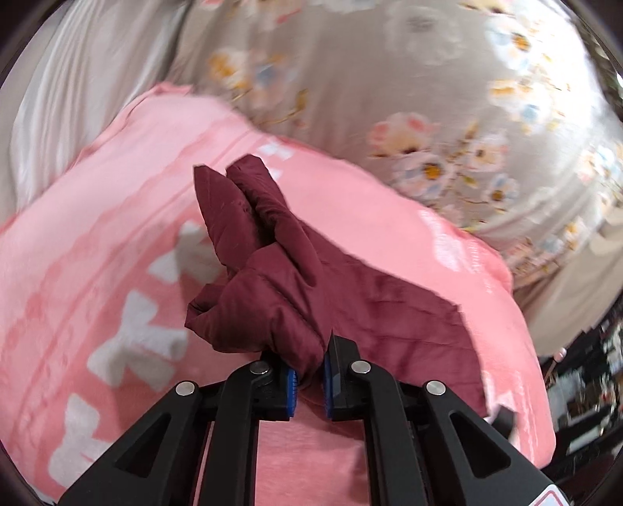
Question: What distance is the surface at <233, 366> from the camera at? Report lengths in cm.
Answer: 22.2 cm

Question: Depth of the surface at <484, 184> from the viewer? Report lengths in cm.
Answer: 67.6 cm

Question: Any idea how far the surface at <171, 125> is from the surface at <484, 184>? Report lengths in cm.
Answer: 97.1 cm

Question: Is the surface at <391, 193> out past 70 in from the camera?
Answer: No

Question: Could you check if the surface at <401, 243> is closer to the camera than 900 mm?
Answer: Yes

